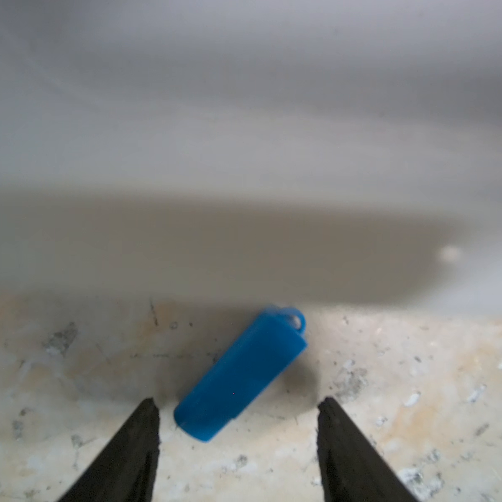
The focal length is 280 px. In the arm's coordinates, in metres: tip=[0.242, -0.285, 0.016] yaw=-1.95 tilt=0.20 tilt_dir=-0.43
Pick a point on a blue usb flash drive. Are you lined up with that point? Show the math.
Blue usb flash drive: pixel (271, 342)
Where the gripper would land: (249, 410)
Offset right in the picture ≈ 0.006 m
Offset up in the picture ≈ 0.025 m
Picture right, in the arm's axes = (cos(yaw), sin(yaw)) = (cos(-1.95), sin(-1.95)) = (-0.370, -0.929)
Picture up, in the arm's axes = (-sin(yaw), cos(yaw)) = (0.929, -0.370)
Move = offset right × picture right + offset up × picture up = 0.006 × (-0.370, -0.929) + 0.025 × (0.929, -0.370) = (0.021, -0.015) m
Target = tip + move = (0.242, -0.285) + (0.021, -0.015) = (0.263, -0.300) m
Distance to move = √(0.021² + (-0.015)²) = 0.026 m
Lined up (within 0.02 m)? 0.026 ≥ 0.02, so no
